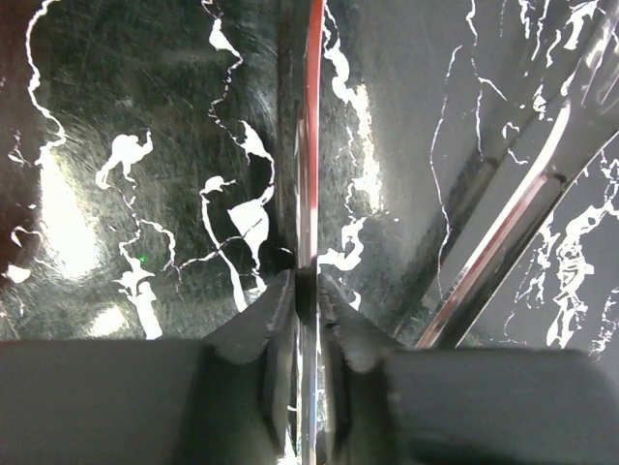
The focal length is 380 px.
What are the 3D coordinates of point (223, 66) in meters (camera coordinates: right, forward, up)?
(-0.028, 0.122, 0.055)

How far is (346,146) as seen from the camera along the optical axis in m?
0.14

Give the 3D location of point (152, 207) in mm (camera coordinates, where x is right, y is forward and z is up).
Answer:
(-55, 131, 10)

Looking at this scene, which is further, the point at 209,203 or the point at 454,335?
the point at 454,335

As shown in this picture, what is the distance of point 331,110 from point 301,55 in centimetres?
2.1

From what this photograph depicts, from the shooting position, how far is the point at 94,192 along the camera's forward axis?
0.12 meters

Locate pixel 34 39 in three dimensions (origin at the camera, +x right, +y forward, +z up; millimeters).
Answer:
(-78, 106, 56)

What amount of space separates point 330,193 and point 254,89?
4.7 cm

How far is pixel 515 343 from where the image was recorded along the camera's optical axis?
213 mm

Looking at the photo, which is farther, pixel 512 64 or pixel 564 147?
pixel 564 147

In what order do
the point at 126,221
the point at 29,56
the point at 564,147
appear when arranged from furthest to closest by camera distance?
the point at 564,147 → the point at 126,221 → the point at 29,56

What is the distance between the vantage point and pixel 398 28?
0.13 meters

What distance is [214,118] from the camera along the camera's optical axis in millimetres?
127

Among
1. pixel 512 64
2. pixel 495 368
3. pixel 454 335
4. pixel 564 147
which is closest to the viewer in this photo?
pixel 495 368

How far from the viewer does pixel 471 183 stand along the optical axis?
0.17 metres

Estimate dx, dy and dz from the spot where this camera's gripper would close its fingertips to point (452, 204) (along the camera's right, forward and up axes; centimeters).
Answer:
(6.5, 1.8, 3.3)

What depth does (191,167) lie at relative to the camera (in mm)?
130

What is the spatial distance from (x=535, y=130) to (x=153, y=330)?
0.601ft

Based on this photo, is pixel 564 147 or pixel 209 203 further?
pixel 564 147

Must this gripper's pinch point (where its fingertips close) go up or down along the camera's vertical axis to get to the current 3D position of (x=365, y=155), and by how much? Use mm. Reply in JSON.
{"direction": "up", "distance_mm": 51}

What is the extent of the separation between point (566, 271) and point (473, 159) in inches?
3.83

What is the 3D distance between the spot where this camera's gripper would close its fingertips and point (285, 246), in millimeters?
17

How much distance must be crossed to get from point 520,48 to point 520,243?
90 millimetres

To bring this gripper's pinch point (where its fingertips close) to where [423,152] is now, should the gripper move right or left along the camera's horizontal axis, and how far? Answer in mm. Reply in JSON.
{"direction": "right", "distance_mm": 48}

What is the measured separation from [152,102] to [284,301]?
76mm

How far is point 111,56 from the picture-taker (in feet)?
0.37

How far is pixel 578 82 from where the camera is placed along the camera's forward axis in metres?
0.17
